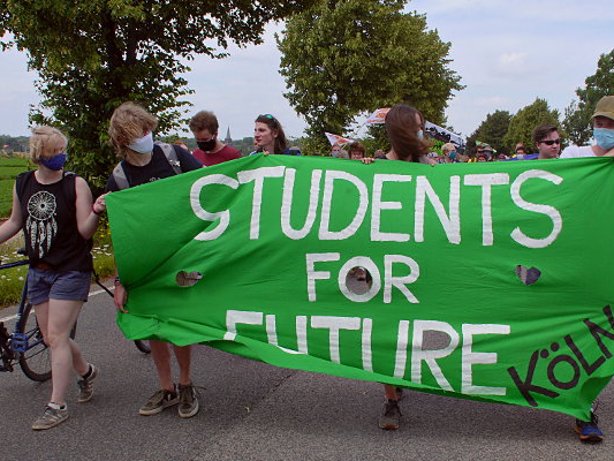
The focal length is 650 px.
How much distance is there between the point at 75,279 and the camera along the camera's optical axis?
13.3 ft

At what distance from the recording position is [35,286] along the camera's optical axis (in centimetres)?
412

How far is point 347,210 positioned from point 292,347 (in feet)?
2.96

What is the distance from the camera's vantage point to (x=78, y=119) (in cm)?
1368

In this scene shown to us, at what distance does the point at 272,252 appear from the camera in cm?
402

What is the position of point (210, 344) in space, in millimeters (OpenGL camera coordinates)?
(-599, -703, -4025)

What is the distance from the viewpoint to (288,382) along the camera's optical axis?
4.72 m

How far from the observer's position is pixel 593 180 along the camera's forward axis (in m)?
3.78

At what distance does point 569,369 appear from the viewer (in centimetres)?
361

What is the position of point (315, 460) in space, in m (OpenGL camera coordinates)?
(0.04, -1.21, -3.41)

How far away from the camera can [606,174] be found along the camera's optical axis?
149 inches

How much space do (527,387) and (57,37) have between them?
11.6 metres

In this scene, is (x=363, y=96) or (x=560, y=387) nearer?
(x=560, y=387)

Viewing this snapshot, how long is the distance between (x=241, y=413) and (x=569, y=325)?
206 cm

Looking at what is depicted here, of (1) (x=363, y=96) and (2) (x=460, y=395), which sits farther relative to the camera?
(1) (x=363, y=96)

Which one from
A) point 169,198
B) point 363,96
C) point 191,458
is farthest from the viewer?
point 363,96

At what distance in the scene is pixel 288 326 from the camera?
3945 mm

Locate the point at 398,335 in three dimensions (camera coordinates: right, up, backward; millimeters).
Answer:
(534, -619, -3795)

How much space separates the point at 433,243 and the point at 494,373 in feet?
2.67

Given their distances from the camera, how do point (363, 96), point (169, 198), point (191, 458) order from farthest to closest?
point (363, 96), point (169, 198), point (191, 458)

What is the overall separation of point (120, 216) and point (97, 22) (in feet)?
33.3

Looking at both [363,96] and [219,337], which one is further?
[363,96]

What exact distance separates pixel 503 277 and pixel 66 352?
2.70m
